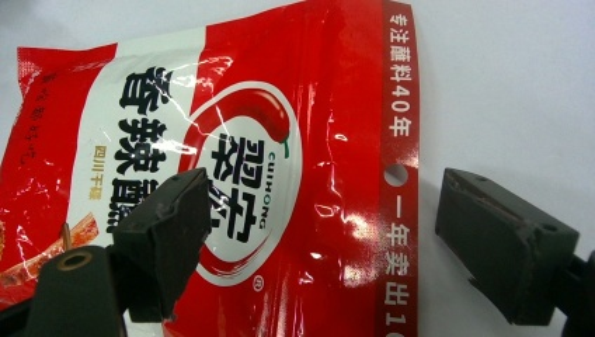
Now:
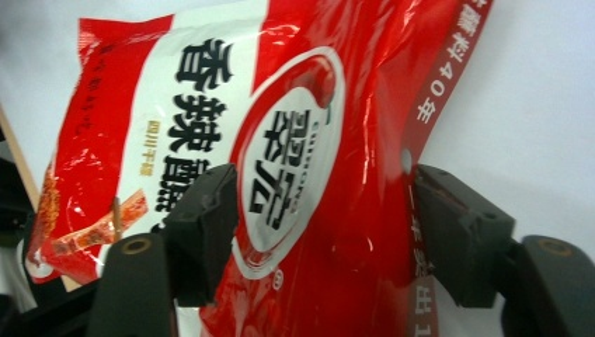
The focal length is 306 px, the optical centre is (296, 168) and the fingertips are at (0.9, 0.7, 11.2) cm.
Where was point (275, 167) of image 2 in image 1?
[226, 186]
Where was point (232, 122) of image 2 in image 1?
[175, 142]
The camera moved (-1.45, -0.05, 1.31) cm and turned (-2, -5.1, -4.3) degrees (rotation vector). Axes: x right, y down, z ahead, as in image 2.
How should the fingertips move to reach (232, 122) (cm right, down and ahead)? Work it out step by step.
Same point in image 1: (175, 142)
Lens distortion: small
With the camera's turn undone = (175, 142) rotated by (2, 5.1, 4.3) degrees = (208, 124)
Disparity in x = 208 − 232 = -24 px
Pixels from centre = 208 − 296 = -88 px
Depth = (focal length × move right − pixels from centre × move ahead) / disparity = (306 × (-1.45) − (-88) × 1.31) / (-24) = (-443.7 − (-115.28)) / (-24) = -328.42 / (-24) = 13.7 cm
Right of the camera = (x − centre x) × depth / focal length = (232 − 296) × 13.7 / 306 = -2.9 cm
Down from the camera = (y − centre y) × depth / focal length = (122 − 168) × 13.7 / 306 = -2.1 cm
From the fingertips = (right, down, depth) − fingertips = (-2.9, -2.1, 13.7) − (0.9, 0.7, 11.2) = (-3.8, -2.8, 2.5) cm
Would the fingertips close on that exact spot? no
